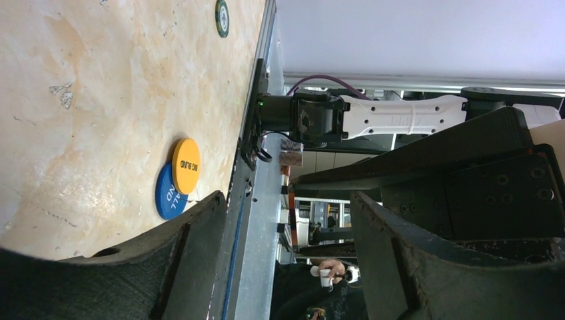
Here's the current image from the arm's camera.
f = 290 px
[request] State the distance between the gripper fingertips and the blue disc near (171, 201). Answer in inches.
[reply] It measures 4.7 inches.
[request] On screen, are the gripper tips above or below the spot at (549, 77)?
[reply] In the image, the gripper tips are below the spot at (549, 77).
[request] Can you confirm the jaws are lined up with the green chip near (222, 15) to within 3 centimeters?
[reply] No
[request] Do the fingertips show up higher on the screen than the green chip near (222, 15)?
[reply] No.
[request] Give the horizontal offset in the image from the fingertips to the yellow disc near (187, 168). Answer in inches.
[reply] 3.3 inches left, approximately.
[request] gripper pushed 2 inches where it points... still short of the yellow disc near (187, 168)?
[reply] Yes
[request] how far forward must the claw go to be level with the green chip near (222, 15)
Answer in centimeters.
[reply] 24.9 centimeters or so.
